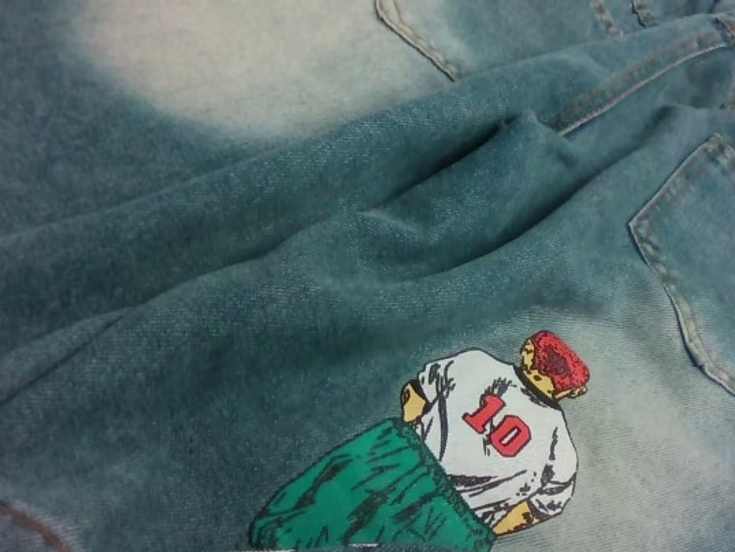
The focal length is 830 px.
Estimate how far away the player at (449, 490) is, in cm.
23.6
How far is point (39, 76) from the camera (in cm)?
24.9
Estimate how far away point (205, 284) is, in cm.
21.4
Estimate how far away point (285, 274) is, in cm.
22.6
